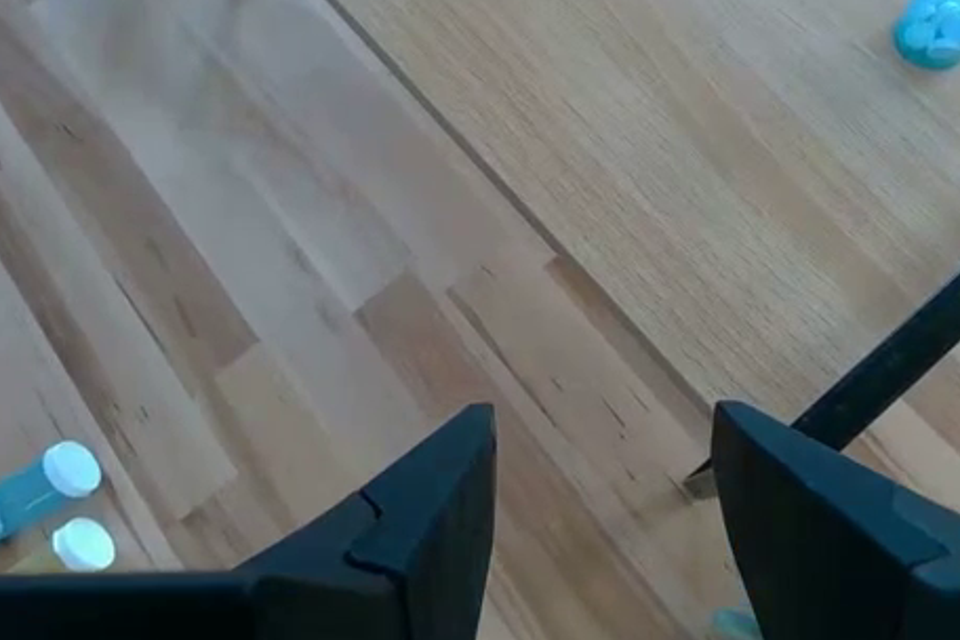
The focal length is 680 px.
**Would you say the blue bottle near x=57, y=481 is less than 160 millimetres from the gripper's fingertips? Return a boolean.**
false

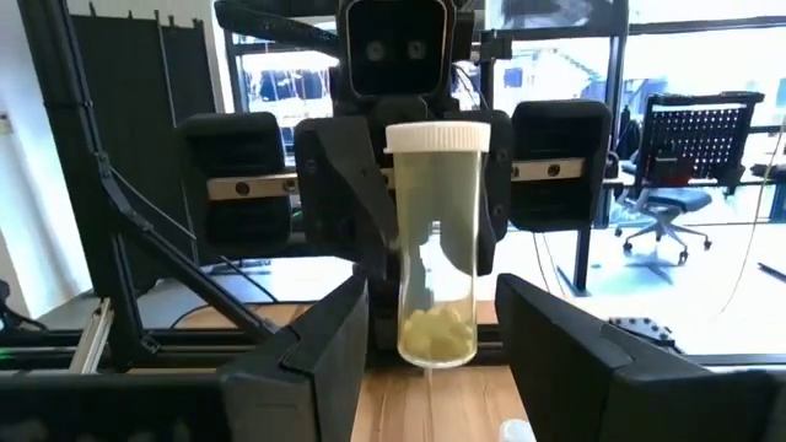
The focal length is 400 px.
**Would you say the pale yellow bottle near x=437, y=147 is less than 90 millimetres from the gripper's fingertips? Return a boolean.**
true

